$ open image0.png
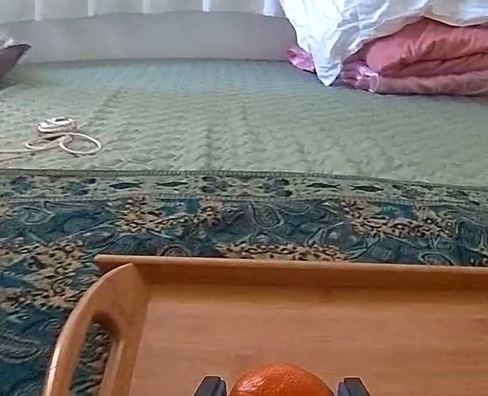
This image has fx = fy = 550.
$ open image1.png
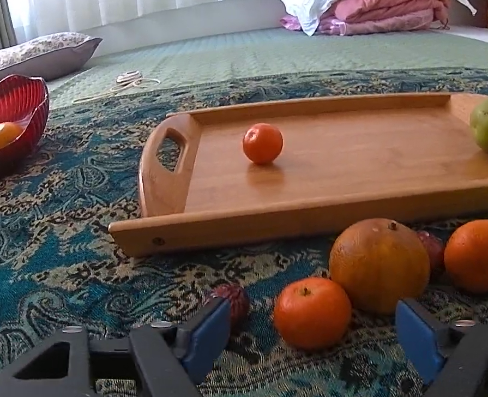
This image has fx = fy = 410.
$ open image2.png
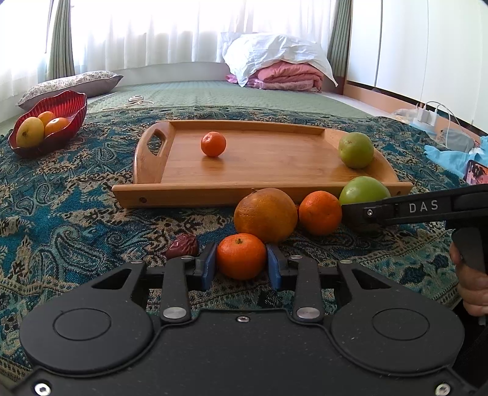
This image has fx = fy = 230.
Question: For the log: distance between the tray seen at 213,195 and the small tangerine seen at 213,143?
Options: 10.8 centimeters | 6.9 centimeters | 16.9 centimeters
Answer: 10.8 centimeters

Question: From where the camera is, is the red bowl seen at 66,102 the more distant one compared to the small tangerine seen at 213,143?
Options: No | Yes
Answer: Yes

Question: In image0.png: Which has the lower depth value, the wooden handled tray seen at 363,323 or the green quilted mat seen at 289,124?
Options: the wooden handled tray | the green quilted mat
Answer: the wooden handled tray

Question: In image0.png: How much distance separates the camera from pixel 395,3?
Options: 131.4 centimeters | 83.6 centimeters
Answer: 131.4 centimeters

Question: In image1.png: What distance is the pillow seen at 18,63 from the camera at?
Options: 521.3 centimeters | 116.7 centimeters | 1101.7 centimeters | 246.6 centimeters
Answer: 116.7 centimeters

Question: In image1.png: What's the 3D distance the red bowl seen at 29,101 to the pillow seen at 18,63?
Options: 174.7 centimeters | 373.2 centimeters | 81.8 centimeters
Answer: 81.8 centimeters

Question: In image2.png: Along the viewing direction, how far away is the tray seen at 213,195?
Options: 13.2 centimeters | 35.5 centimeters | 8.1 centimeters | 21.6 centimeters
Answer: 21.6 centimeters

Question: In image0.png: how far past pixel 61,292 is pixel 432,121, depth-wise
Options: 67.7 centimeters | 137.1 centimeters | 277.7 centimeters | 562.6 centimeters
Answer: 67.7 centimeters

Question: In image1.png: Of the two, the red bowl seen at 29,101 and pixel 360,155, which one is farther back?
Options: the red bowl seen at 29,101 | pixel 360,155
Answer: the red bowl seen at 29,101

